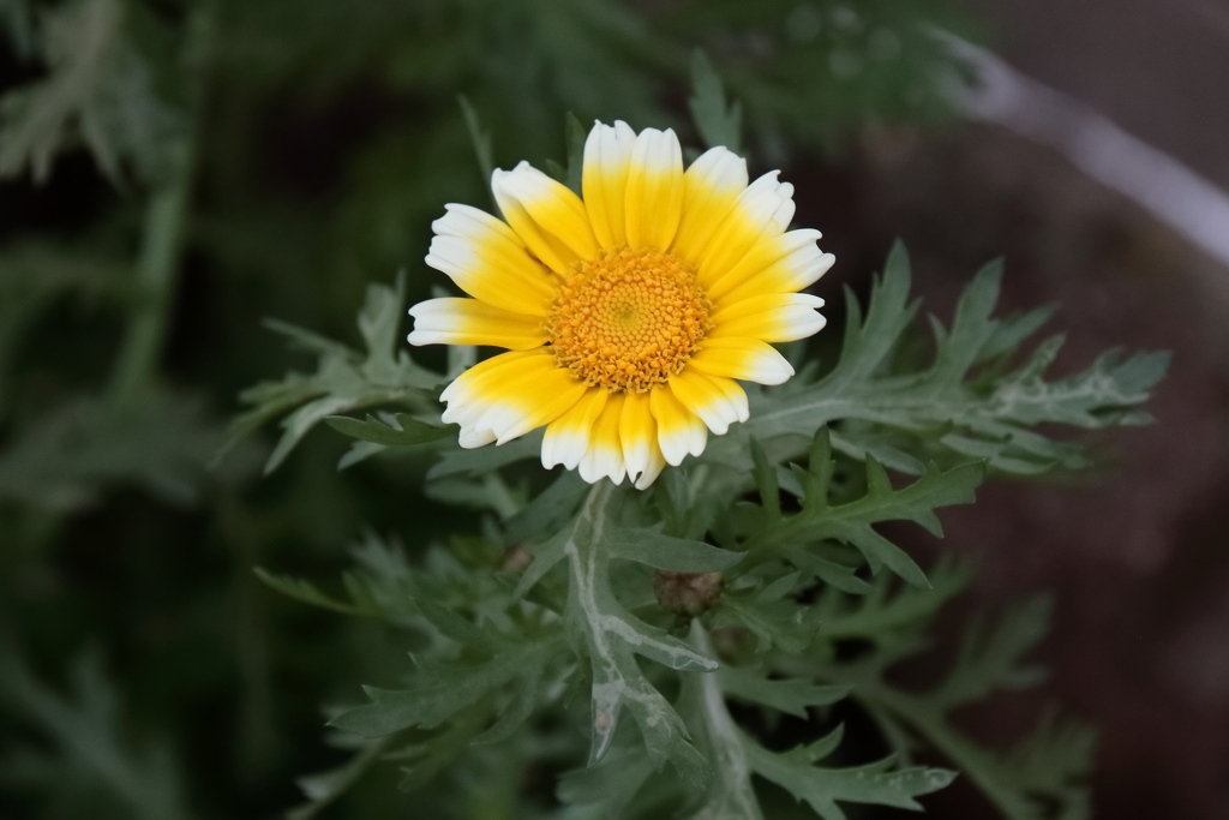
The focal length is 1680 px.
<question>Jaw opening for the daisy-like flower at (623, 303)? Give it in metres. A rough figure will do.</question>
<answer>Just about 0.05 m.</answer>
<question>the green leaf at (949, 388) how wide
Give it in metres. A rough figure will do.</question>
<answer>Just about 0.03 m.</answer>
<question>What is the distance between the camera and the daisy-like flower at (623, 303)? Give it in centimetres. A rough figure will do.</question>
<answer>It's about 20 cm away.</answer>
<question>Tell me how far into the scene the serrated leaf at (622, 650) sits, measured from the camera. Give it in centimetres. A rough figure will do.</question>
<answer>I'd estimate 20 cm.</answer>
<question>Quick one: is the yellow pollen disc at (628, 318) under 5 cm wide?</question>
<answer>Yes.</answer>
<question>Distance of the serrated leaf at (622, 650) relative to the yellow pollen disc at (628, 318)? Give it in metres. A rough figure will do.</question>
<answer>Around 0.04 m, point to point.</answer>
